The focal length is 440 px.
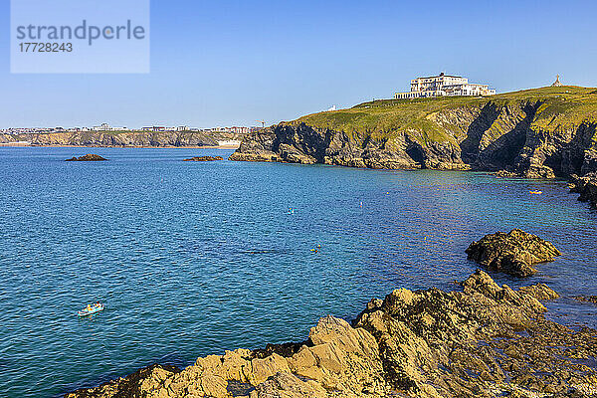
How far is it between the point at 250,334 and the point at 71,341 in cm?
1443

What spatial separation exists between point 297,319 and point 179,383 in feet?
52.8

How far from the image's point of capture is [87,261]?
185 feet

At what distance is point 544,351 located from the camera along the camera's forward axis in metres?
30.7

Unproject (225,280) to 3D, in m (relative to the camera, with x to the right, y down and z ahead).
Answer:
(-8.34, 9.25, 50.00)

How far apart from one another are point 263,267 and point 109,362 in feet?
81.9

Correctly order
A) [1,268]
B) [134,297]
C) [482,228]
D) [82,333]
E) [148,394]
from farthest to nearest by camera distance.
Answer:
[482,228] > [1,268] > [134,297] > [82,333] > [148,394]

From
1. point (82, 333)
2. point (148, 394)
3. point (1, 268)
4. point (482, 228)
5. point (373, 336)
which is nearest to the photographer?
point (148, 394)

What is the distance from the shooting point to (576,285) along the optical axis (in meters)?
46.0

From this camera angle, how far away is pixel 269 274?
52.4m

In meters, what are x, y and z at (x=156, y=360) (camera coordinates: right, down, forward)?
(-10.51, 11.99, 32.50)

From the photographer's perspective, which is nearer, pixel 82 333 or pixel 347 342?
pixel 347 342

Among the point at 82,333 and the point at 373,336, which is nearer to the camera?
the point at 373,336

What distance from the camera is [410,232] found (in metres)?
73.4

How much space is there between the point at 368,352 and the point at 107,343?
2095 centimetres

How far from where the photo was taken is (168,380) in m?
25.8

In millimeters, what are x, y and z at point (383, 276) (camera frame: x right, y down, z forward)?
(10025, 9087, 51656)

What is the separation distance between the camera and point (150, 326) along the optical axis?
3831 centimetres

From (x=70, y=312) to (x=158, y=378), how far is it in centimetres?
1920

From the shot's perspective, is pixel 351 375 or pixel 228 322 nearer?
pixel 351 375

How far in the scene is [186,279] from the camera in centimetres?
5025

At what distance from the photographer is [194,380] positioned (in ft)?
83.0

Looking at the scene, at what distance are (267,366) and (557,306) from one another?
94.6 feet
